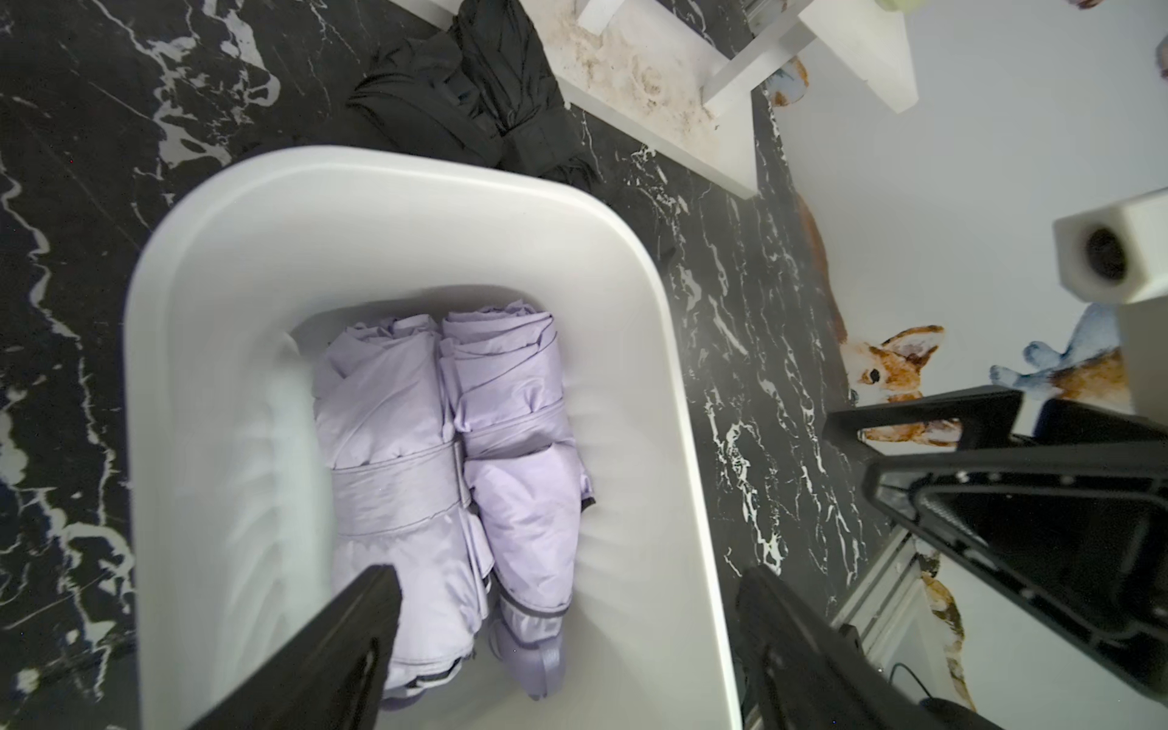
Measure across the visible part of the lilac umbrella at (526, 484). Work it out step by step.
Actual span ≈ 17.9 cm
Endpoints: (494, 308), (562, 681)
Apparent span = sqrt((562 - 494)^2 + (681 - 308)^2) = 379 px
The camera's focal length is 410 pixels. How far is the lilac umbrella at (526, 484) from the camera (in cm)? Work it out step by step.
Depth = focal length * actual span / apparent span = 410 * 17.9 / 379 = 19.4 cm
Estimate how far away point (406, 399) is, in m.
0.183
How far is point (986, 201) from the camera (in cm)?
44.5
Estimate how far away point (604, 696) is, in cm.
19.5
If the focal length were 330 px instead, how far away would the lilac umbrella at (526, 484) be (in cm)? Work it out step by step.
Depth = focal length * actual span / apparent span = 330 * 17.9 / 379 = 15.6 cm
